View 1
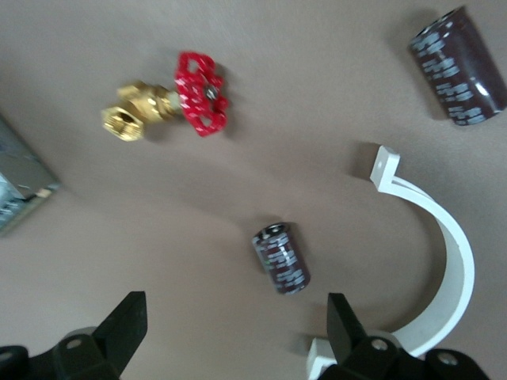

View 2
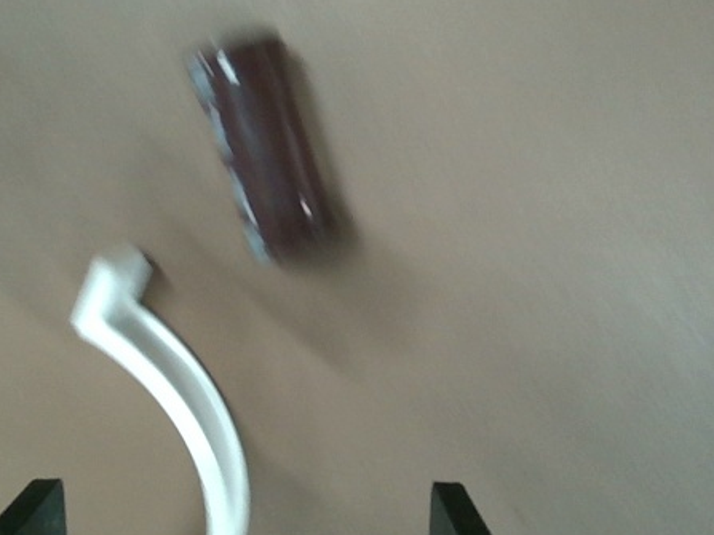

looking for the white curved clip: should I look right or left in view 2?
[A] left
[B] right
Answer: [A] left
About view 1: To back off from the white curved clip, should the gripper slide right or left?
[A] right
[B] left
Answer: [B] left
